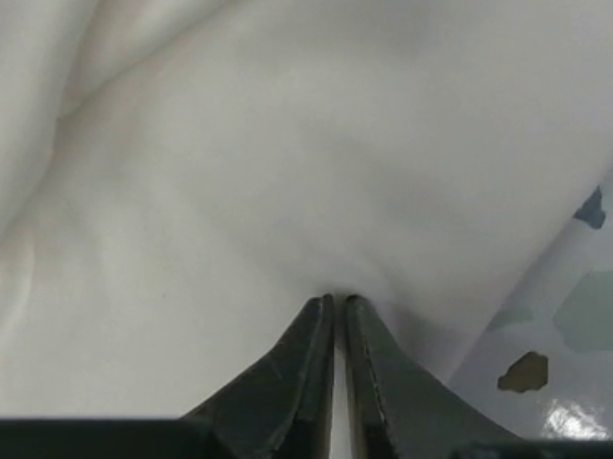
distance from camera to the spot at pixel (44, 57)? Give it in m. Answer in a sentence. I'd say 0.130m.
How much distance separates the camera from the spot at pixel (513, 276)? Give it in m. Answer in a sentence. The depth is 0.137m.
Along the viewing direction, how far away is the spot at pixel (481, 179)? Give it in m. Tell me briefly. 0.133m from the camera.
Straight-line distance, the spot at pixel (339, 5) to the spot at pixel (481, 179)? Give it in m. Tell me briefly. ~0.045m
